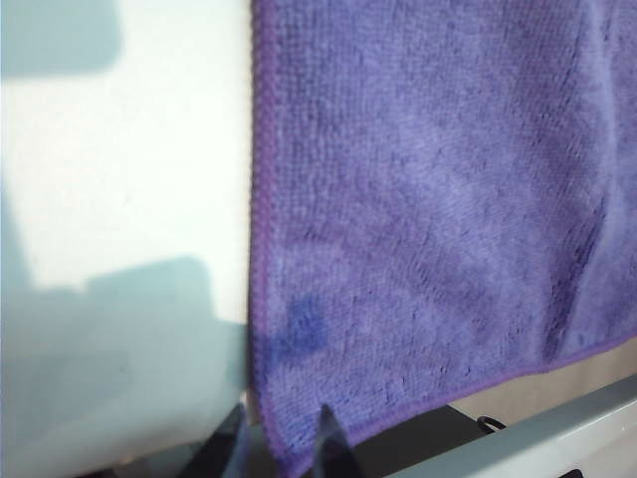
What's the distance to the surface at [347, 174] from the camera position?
12.6 cm
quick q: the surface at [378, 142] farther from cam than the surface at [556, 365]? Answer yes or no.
no
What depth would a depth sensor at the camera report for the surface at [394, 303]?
15.2 cm
